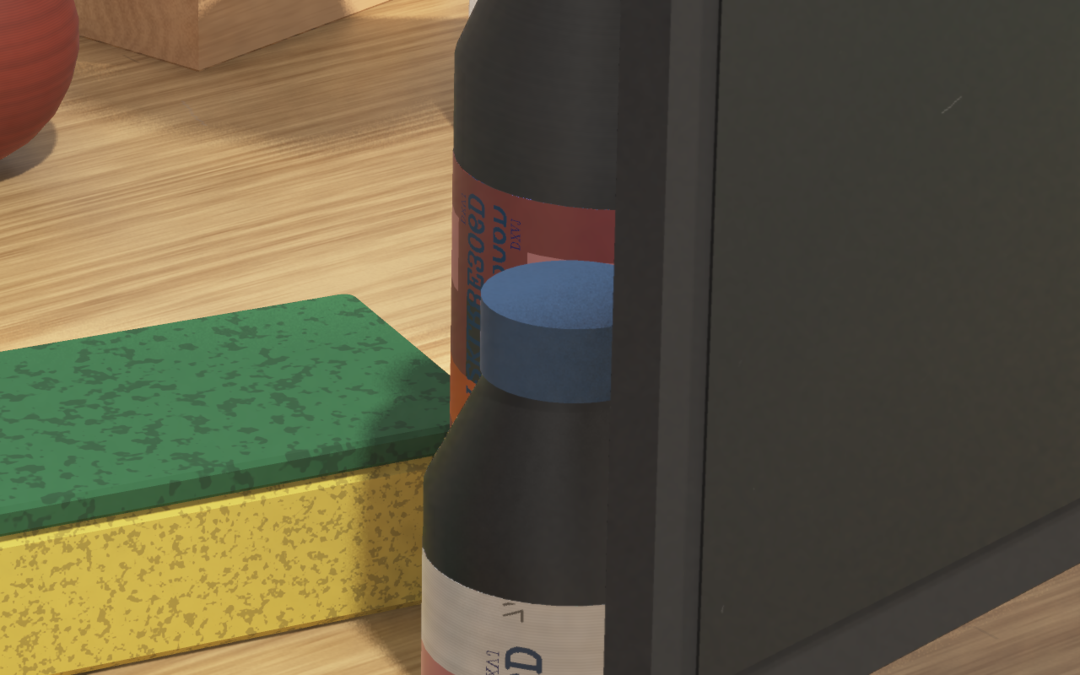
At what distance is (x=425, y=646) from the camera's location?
768 mm

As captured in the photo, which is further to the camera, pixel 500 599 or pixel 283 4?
pixel 283 4

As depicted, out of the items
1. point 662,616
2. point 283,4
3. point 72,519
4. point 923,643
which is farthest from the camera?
point 283,4

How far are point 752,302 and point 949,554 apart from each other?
0.224ft

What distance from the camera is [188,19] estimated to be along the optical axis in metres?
1.177

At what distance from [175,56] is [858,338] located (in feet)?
1.988

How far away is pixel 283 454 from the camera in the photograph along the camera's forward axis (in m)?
0.868

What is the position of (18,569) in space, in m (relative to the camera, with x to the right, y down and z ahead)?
(-0.097, 0.043, 0.850)

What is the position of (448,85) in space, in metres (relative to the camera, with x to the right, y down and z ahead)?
(-0.023, -0.065, 1.176)

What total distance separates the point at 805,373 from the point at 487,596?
168 mm

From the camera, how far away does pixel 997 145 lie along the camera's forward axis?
24.05 inches

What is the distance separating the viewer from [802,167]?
0.579 m

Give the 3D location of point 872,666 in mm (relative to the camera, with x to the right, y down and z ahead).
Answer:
(45, 45, 623)

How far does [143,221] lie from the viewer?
1083 millimetres

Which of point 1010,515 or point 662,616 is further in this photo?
point 1010,515

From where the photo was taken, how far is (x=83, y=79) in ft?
3.855

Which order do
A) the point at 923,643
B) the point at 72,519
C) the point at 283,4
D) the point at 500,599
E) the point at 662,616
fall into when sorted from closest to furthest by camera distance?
1. the point at 662,616
2. the point at 923,643
3. the point at 500,599
4. the point at 72,519
5. the point at 283,4

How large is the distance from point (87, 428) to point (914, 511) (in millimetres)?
293

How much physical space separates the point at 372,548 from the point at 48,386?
0.072 m

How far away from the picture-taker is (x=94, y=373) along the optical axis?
0.903 metres

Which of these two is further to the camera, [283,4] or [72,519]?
[283,4]

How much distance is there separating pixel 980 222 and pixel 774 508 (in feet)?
0.165

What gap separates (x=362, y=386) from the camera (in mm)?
899
